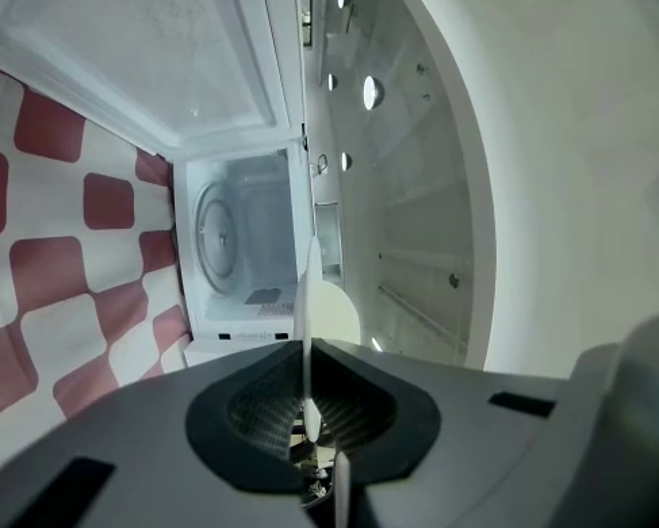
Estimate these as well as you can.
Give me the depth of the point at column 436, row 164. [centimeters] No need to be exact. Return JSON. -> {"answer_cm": 282}
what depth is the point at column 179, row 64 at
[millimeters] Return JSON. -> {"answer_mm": 94}
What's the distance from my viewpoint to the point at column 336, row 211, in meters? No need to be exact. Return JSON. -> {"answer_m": 5.46}
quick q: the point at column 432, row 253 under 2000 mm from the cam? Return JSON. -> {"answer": false}
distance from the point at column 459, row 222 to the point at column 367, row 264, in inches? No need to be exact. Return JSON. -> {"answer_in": 115}
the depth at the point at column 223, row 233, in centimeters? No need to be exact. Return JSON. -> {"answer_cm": 42}
